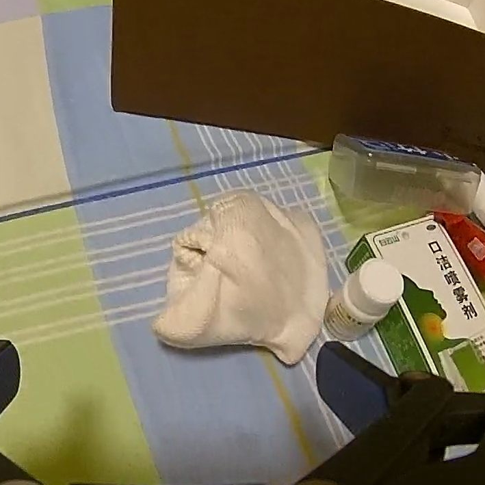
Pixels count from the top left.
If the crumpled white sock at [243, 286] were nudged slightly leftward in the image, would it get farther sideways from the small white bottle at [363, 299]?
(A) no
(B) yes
B
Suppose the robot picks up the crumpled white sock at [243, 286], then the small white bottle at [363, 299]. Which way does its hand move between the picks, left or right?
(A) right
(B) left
A
